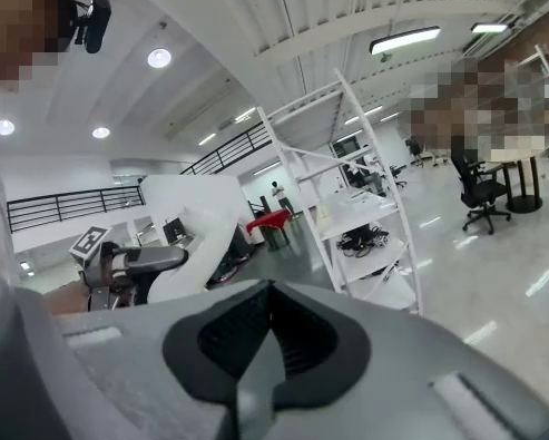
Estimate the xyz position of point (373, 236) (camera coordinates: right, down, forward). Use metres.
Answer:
(0.806, 0.151, 1.285)

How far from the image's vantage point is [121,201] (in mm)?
4844

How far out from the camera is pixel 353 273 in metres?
1.153

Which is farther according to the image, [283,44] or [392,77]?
[392,77]

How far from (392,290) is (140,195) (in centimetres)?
756.5

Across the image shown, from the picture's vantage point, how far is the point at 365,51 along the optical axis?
1621 millimetres

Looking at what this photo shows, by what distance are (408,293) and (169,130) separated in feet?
29.776

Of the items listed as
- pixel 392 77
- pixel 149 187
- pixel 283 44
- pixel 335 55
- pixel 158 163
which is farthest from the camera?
pixel 158 163

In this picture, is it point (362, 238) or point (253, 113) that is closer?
point (362, 238)

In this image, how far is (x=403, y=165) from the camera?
5.357m

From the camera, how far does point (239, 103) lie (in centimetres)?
639.9

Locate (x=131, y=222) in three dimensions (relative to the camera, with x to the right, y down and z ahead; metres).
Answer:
(-4.927, 0.209, 4.846)

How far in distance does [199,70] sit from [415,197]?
7.099 meters

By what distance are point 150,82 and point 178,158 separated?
14.244ft

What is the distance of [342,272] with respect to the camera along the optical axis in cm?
125.1

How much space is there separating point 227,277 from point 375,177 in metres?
4.997

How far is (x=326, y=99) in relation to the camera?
0.898 metres

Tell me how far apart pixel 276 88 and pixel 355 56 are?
1346 millimetres

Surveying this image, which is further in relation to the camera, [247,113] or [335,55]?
[247,113]

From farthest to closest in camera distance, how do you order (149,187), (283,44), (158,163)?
1. (158,163)
2. (149,187)
3. (283,44)

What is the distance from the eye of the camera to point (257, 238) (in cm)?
460.9

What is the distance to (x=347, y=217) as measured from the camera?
1203 mm

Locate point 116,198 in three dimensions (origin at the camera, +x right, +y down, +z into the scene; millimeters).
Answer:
(-5595, -585, 4632)
